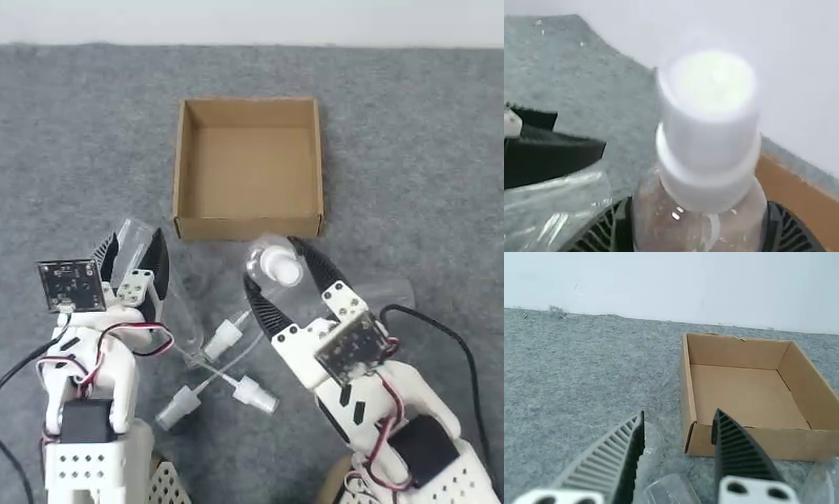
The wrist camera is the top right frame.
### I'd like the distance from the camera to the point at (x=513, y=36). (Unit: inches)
Close to 25.8 in.

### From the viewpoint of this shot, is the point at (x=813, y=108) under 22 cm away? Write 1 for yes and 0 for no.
0

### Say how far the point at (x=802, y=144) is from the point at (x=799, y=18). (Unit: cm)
They're about 16.7 cm apart.

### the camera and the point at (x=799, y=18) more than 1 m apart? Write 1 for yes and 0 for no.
0

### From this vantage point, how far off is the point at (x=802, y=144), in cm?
52.0 cm or so.

